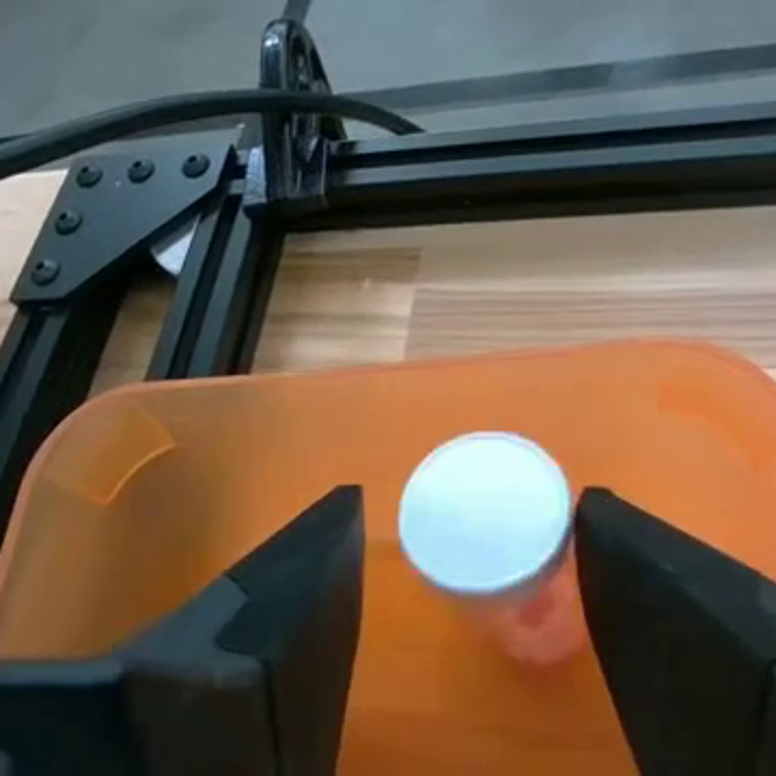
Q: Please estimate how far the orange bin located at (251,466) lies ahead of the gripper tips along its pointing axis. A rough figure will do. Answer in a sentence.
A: Along the gripper's pointing direction, the orange bin located at (251,466) lies ahead of the fingertips by 3 centimeters.
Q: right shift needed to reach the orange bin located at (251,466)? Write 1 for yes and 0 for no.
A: 0
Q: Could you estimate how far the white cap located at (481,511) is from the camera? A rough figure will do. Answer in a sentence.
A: From where the picture was taken, the white cap located at (481,511) is about 10 centimeters away.
